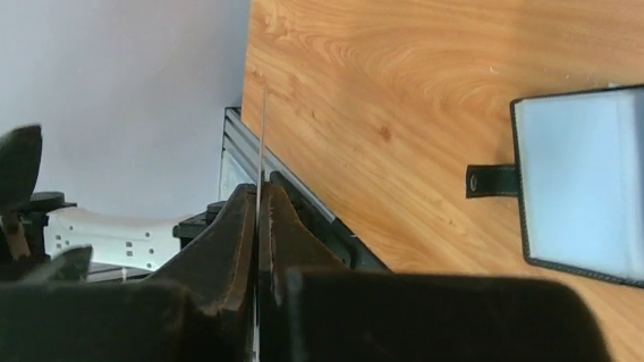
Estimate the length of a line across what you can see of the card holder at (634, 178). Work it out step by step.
True span: about 10.0 cm
Edges: (605, 90), (605, 279)
Apparent span = 279 - 90 = 189 px
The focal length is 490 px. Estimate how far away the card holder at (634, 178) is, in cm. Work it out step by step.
Depth = focal length * true span / apparent span = 490 * 10.0 / 189 = 25.9 cm
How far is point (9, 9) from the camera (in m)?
0.635
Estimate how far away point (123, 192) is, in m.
0.800
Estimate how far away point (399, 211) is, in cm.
42.4
